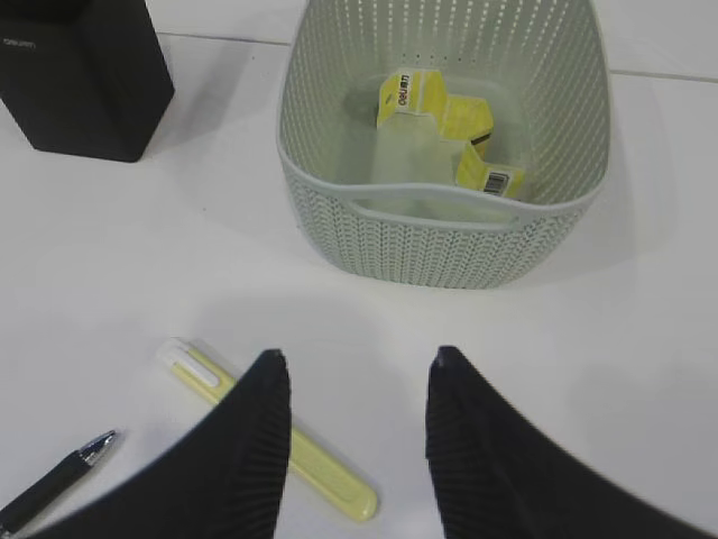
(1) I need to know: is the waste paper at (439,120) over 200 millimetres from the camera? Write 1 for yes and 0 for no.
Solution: 1
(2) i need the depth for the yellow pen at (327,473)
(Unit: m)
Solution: 0.248 metres
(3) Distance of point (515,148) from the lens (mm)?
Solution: 364 millimetres
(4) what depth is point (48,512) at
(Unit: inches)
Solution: 9.7 inches
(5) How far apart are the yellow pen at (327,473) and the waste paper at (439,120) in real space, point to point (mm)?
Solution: 231 millimetres
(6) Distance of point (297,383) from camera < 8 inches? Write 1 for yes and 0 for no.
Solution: 0
